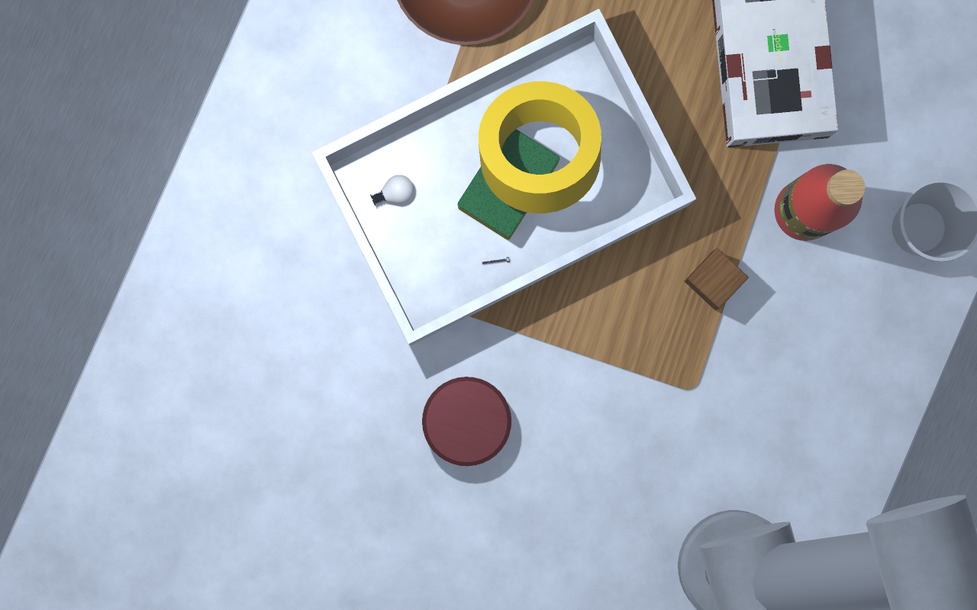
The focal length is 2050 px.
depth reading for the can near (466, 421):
1.94 m
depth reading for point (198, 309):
1.98 m
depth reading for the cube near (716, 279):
1.94 m
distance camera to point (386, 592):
1.97 m
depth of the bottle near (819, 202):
1.81 m
